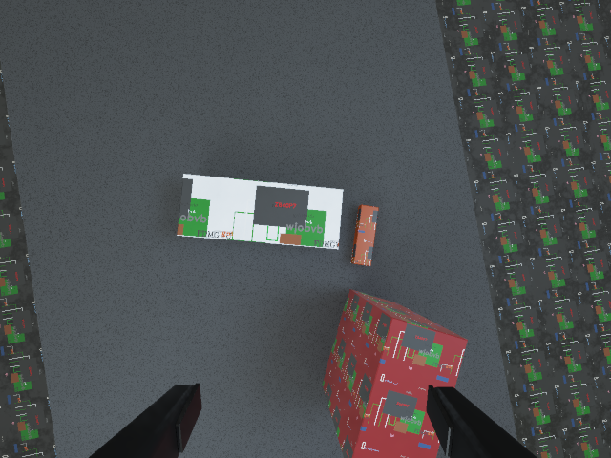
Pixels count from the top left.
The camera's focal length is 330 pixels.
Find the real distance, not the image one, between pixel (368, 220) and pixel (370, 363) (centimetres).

21.2 centimeters

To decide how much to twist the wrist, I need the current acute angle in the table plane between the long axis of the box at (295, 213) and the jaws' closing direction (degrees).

5 degrees

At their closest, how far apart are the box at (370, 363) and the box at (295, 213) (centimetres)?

6.5 centimeters

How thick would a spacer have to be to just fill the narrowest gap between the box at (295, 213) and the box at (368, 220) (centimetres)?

3.2 centimeters

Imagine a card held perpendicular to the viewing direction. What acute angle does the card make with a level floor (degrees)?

5 degrees

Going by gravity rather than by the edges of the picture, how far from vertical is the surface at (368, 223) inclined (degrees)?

90 degrees

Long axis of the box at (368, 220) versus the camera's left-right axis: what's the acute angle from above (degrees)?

82 degrees

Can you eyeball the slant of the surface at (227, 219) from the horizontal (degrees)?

0 degrees

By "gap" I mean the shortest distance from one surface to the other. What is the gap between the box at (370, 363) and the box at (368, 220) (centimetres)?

3.7 centimeters

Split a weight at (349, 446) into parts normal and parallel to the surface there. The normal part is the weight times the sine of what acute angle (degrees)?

1 degree

